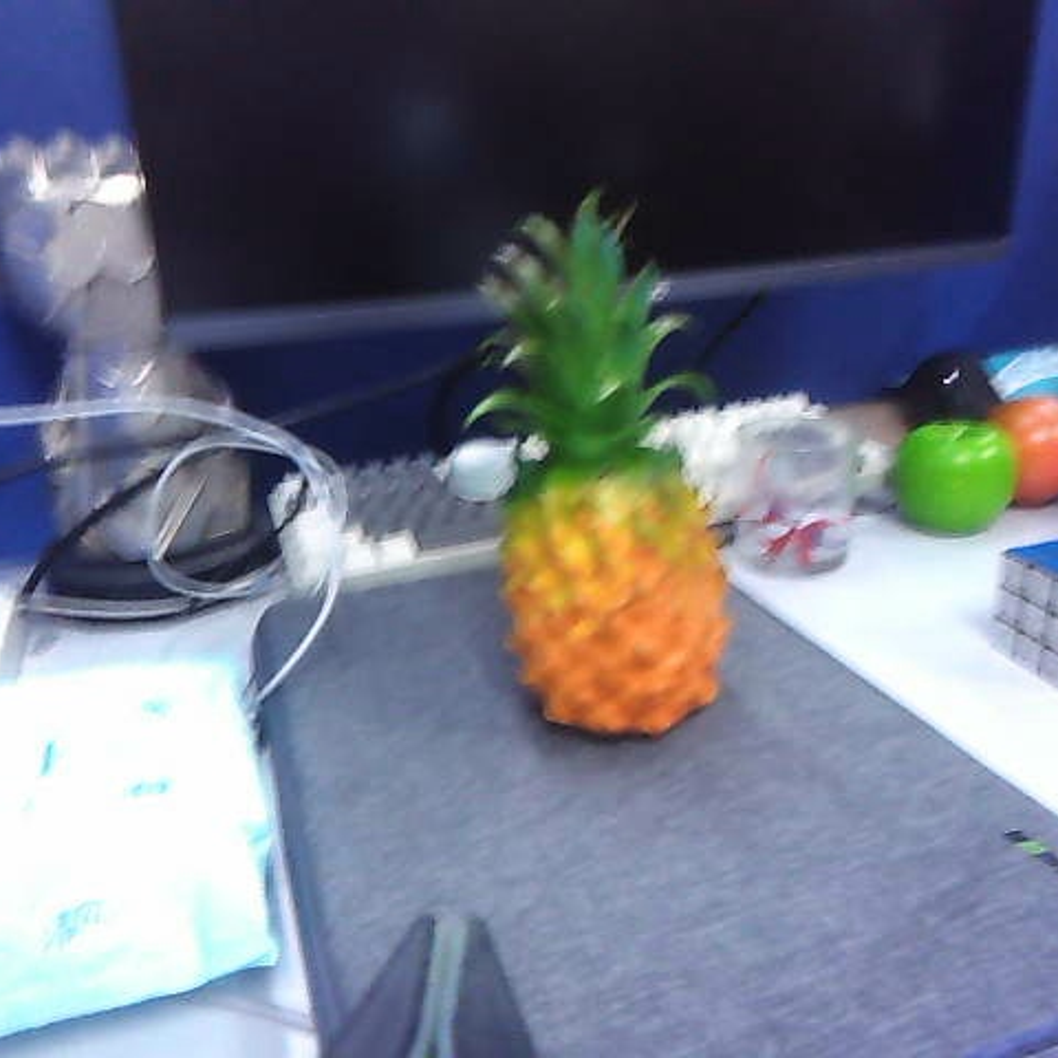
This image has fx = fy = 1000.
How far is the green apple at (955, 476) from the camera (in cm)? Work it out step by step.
Physical size ≈ 7.8 cm
Edges: (955, 422), (955, 532)
Size in the image = 532 - 422 = 110 px
Depth = focal length × physical size / size in the image = 1000 × 7.8 / 110 = 70.9 cm
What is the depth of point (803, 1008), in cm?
29.8
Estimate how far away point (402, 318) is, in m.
0.62
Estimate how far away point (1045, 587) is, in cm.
51.1
